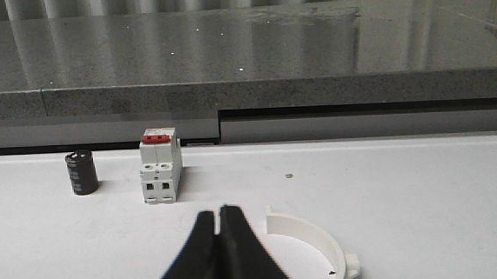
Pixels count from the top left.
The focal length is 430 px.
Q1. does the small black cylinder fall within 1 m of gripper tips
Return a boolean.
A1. True

